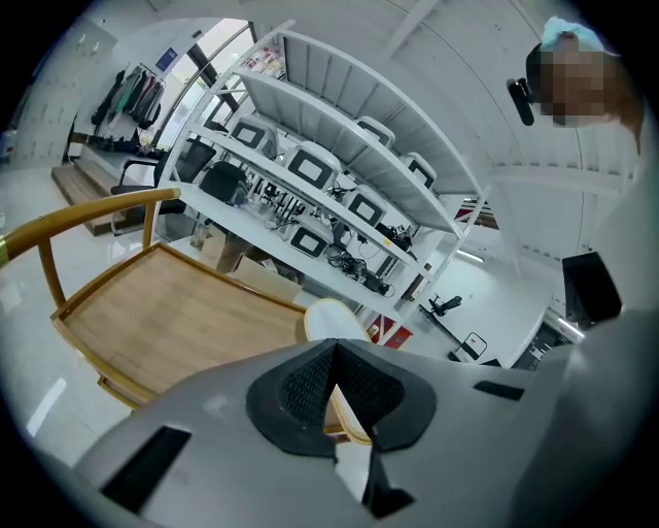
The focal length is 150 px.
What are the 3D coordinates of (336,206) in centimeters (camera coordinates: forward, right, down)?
(81.2, 1.5, -31.0)

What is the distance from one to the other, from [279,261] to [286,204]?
13.395 ft

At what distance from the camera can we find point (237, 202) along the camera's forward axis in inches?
39.39

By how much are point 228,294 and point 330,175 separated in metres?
0.824

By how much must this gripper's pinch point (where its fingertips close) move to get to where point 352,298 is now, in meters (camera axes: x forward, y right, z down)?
(0.938, 0.123, 0.182)

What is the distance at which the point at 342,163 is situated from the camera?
1.250 metres

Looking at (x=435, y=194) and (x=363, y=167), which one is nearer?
(x=363, y=167)

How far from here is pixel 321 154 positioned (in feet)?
2.601

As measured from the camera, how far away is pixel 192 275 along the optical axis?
0.914ft

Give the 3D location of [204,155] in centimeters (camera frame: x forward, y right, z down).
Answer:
(89.3, -104.5, -88.4)

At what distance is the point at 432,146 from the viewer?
907 millimetres

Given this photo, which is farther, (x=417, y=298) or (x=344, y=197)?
(x=417, y=298)

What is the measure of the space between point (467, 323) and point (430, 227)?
4.019 meters

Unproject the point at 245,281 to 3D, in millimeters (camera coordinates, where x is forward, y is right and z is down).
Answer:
(887, -542, 104)

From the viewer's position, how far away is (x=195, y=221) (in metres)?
1.158

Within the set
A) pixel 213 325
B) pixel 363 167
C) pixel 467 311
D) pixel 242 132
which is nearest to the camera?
pixel 213 325

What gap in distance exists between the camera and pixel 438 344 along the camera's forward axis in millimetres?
3285

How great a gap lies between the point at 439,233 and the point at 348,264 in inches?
40.18

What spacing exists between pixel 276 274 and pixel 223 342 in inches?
28.51

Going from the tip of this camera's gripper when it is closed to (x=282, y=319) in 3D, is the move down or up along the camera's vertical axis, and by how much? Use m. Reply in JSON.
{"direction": "down", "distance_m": 0.079}

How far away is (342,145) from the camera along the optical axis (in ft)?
3.191

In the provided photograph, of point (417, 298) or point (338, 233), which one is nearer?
point (417, 298)

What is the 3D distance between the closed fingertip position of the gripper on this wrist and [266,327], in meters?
0.261

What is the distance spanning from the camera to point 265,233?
0.964 m

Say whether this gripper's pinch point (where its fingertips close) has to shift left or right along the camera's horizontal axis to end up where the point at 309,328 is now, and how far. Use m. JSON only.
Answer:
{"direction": "left", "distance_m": 0.053}

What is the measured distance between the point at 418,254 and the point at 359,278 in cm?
72.6

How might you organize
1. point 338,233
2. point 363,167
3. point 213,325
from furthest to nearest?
point 338,233 → point 363,167 → point 213,325
